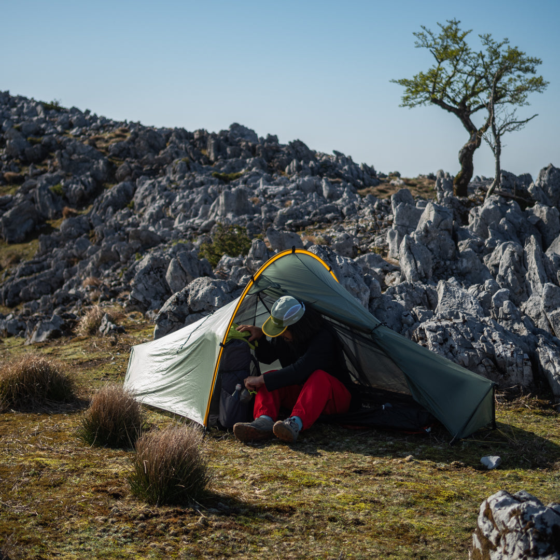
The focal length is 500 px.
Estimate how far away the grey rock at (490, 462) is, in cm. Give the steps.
Edges: (480, 463), (501, 460)
Real size ≈ 22.5 cm
Apparent size = √((501 - 480)² + (463 - 460)²) = 21 px
Depth = focal length × real size / apparent size = 500 × 22.5 / 21 = 535.7 cm
